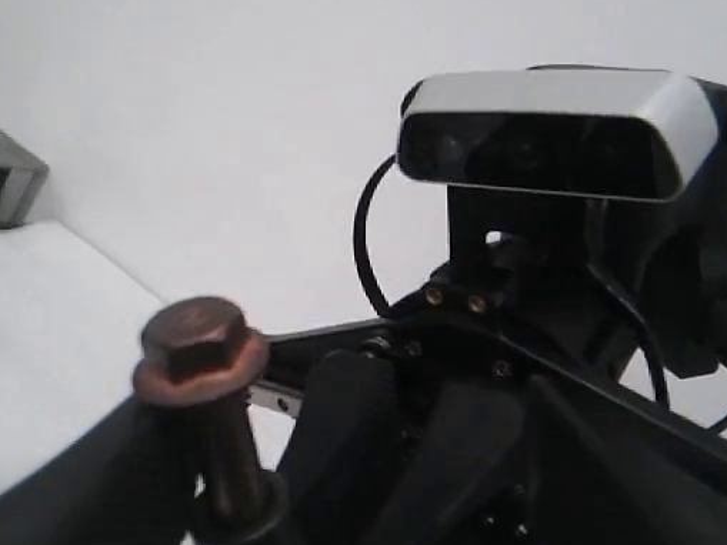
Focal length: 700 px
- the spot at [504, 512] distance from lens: 13.9 cm
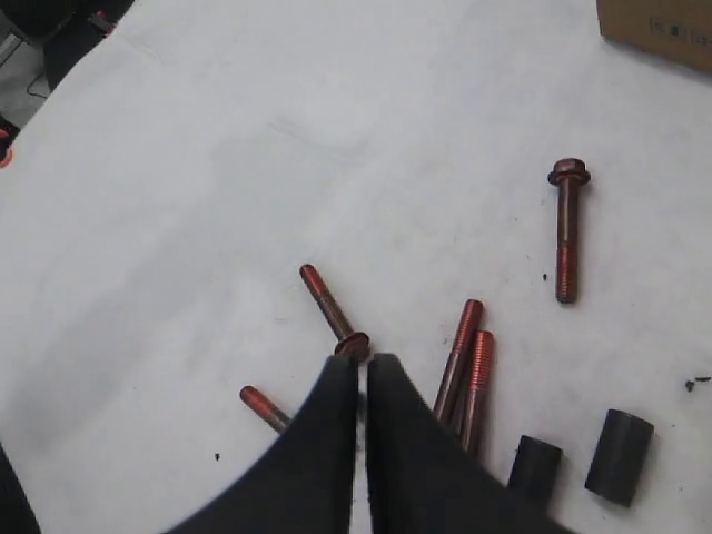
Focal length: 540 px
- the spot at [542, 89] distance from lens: 31.5 cm
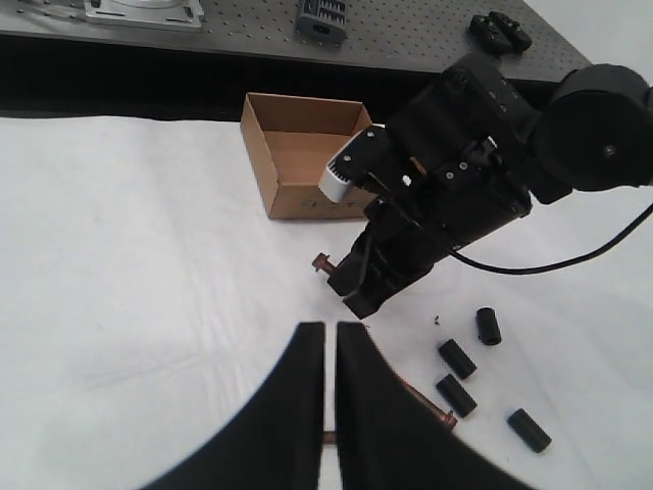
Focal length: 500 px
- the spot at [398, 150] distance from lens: 33.8 cm
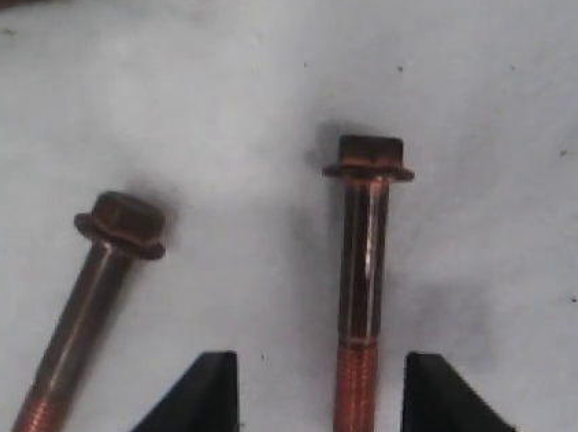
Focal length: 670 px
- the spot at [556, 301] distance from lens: 15.8 cm
